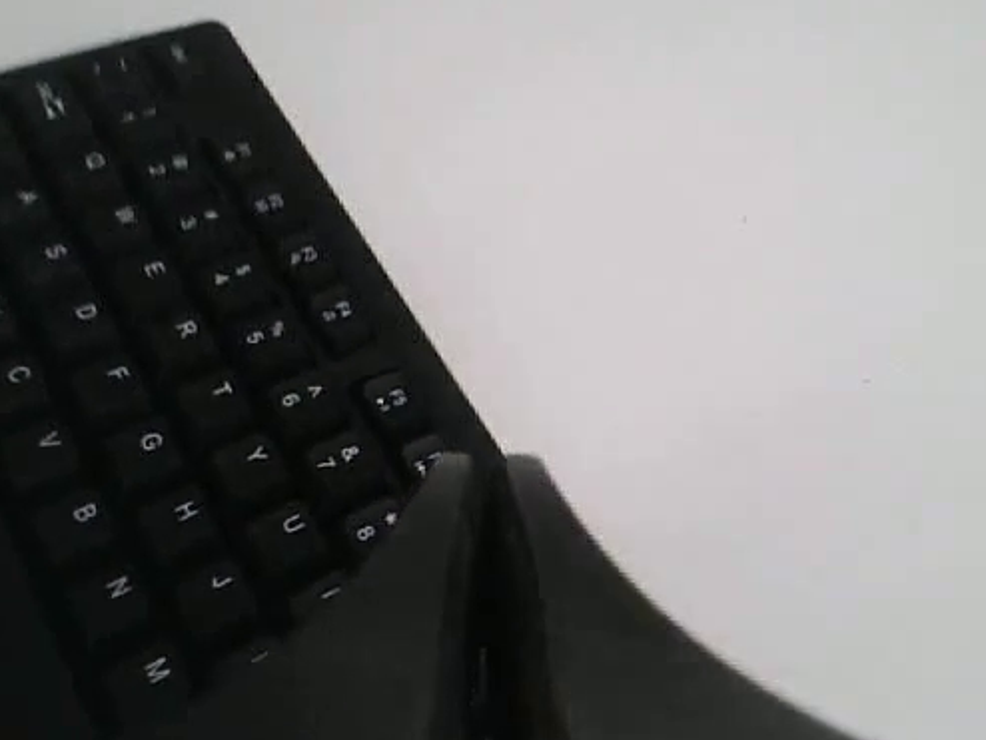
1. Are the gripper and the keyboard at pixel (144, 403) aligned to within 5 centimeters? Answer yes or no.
no
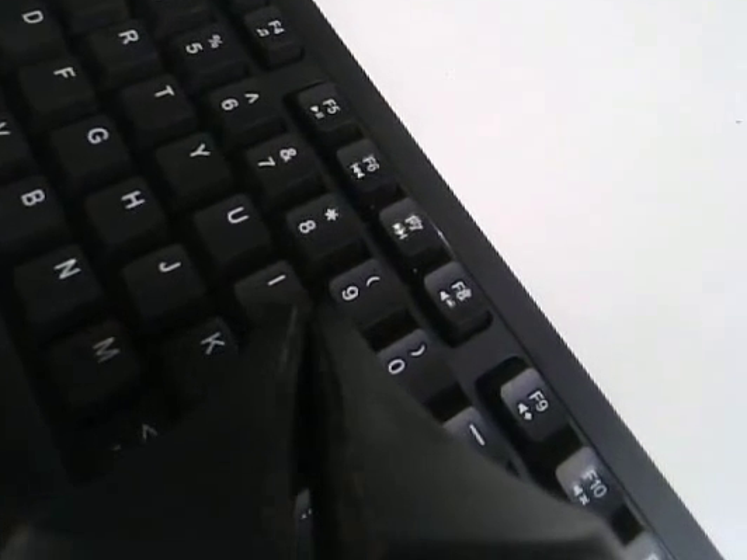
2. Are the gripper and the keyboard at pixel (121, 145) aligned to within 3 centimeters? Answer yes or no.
no
